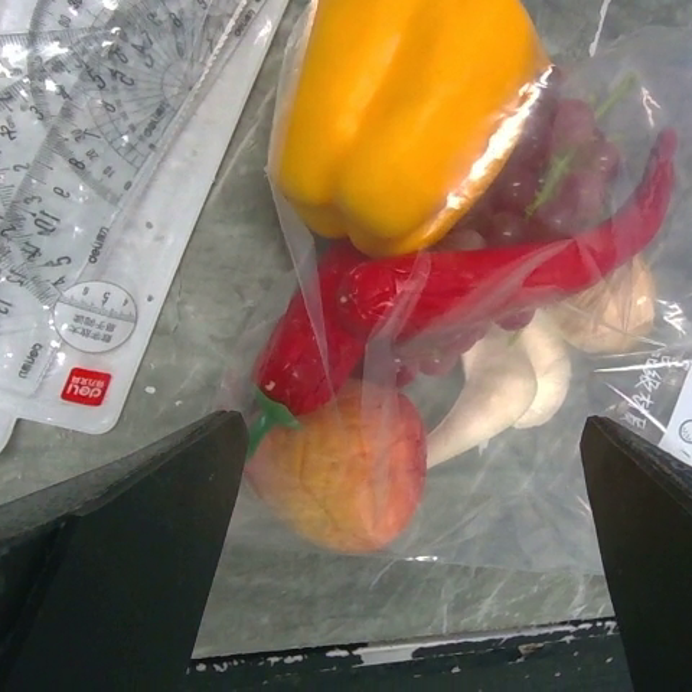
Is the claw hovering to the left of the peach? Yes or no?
No
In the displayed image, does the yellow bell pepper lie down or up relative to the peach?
up
